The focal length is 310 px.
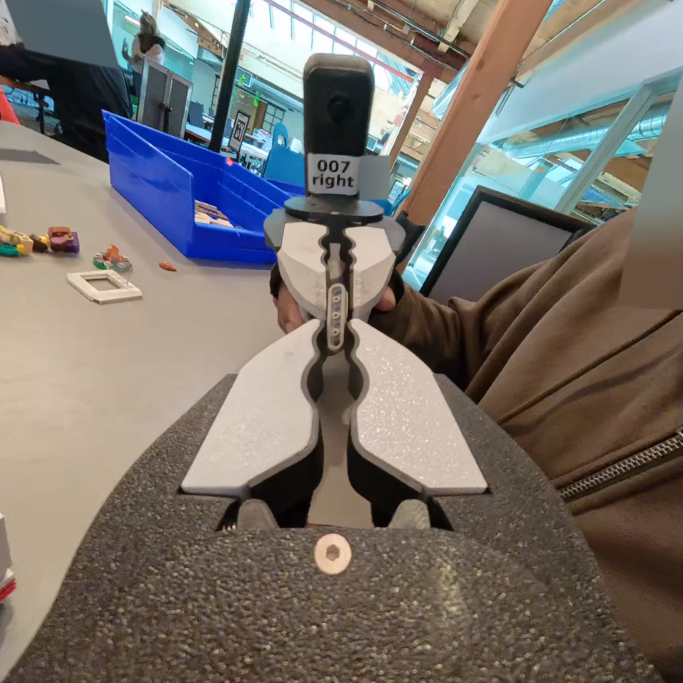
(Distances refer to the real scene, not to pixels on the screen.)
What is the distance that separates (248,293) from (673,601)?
40.3 cm

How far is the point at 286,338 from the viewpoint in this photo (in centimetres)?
11.1

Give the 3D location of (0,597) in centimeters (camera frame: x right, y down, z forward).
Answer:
(-11.3, 8.5, 9.7)

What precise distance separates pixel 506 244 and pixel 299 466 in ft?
2.481

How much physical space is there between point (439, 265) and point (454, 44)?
597.6 centimetres

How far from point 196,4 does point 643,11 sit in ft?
19.056

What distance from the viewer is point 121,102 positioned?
169.7cm

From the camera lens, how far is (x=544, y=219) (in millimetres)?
636

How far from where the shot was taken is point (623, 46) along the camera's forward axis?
2.639 metres

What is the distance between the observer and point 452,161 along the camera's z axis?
1.547 m

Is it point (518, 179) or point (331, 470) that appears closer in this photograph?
point (331, 470)

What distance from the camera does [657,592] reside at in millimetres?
130

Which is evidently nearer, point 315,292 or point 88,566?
point 88,566

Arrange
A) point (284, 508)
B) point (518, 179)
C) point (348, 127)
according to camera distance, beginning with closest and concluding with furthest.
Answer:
1. point (284, 508)
2. point (348, 127)
3. point (518, 179)

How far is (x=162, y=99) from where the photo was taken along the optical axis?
1517 mm

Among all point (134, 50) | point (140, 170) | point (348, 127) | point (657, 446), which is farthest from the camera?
point (134, 50)

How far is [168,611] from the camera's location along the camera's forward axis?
0.042 meters

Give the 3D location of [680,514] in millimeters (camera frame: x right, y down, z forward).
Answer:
(155, 80, 142)

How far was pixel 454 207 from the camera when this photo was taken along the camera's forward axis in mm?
4583

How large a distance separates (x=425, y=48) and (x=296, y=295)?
21.836 ft

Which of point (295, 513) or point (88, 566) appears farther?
point (295, 513)

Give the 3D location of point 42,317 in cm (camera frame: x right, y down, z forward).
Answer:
(-21.8, -1.7, 21.9)
